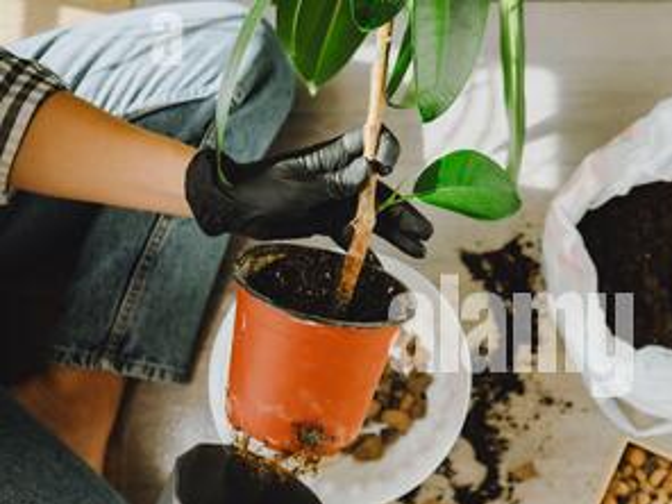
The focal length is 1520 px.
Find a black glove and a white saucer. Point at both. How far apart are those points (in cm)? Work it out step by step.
Black glove: at (303, 194), depth: about 114.5 cm
White saucer: at (416, 443), depth: about 129.1 cm
Gap in the image plane: about 21.1 cm
Depth gap = 129.1 - 114.5 = 14.6 cm
Distance = sqrt(gap in the image plane^2 + depth gap^2) = sqrt(21.1^2 + 14.6^2) = 25.7 cm
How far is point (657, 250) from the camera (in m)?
1.328
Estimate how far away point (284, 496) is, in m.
1.103
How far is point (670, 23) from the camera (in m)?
1.431
